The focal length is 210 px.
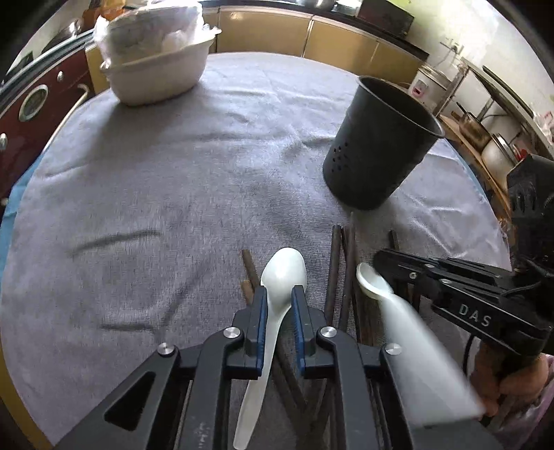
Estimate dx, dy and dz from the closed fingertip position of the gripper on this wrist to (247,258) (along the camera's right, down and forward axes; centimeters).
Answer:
(-2.0, -2.0, 1.7)

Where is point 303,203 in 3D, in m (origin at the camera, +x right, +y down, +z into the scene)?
(0.022, -0.029, 0.177)

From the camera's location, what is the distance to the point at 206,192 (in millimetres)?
168

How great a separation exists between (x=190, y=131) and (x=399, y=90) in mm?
217

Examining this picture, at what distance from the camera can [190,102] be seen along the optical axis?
0.229 m

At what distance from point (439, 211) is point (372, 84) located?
0.182 meters

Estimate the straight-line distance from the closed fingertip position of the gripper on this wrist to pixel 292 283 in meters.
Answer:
0.012

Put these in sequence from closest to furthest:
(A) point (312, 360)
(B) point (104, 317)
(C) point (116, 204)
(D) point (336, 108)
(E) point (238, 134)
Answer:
(A) point (312, 360) → (B) point (104, 317) → (C) point (116, 204) → (E) point (238, 134) → (D) point (336, 108)

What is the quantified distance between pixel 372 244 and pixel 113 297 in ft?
0.699

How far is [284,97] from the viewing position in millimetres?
264

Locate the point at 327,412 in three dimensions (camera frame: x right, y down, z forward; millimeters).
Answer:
(35, 121, 107)

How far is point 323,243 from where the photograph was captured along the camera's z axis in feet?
0.540

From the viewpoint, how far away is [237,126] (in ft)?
0.701

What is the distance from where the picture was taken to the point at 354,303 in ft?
0.477

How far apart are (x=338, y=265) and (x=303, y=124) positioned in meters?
0.179

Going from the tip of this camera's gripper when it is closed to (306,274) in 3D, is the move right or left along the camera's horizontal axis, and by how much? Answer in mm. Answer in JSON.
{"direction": "right", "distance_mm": 22}

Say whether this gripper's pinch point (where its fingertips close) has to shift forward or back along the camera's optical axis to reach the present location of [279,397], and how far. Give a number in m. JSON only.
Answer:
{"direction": "back", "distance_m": 0.021}

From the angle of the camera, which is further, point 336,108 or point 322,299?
point 336,108

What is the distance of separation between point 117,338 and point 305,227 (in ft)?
0.548

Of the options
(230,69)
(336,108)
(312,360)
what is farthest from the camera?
(230,69)

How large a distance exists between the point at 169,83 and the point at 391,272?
332 millimetres

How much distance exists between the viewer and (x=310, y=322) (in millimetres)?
85

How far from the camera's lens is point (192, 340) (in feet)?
0.385

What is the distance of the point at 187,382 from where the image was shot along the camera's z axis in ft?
0.201

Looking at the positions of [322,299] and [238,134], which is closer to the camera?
[322,299]

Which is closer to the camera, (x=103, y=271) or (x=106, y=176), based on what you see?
(x=103, y=271)

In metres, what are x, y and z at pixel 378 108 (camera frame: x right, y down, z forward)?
(0.066, -0.084, 0.108)
